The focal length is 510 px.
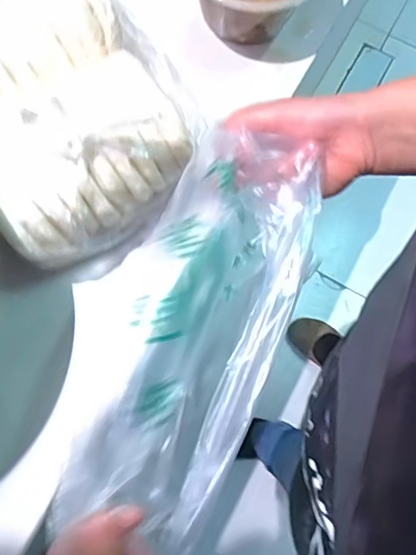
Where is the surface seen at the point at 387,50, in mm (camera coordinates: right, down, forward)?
(544, -687, 1522)

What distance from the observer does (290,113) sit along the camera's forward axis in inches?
14.89

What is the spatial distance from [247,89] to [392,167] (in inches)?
10.15

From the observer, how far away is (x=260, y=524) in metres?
1.184

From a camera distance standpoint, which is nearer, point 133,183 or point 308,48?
point 133,183

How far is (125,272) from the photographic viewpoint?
48.7 cm

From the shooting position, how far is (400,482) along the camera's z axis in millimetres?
191

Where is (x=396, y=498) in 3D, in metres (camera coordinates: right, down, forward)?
(0.067, 0.078, 0.189)

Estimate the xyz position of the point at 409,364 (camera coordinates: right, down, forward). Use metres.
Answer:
(0.084, 0.036, 0.219)

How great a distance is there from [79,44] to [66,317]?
24.8 cm

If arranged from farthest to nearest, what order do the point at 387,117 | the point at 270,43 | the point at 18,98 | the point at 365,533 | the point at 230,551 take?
the point at 230,551, the point at 270,43, the point at 18,98, the point at 387,117, the point at 365,533

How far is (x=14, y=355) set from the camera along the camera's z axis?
1.481 ft

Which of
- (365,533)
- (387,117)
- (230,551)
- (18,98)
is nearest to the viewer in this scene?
(365,533)

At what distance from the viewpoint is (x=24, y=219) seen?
0.393m

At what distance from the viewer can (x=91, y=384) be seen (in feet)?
1.576

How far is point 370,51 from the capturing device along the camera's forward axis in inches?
59.53

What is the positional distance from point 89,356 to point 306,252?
23.7 cm

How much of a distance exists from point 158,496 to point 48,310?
0.651 feet

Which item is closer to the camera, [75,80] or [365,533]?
[365,533]

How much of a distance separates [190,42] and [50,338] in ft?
1.168

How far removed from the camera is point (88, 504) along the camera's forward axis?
31.6 cm

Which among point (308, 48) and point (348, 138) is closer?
point (348, 138)

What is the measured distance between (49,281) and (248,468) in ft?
2.889
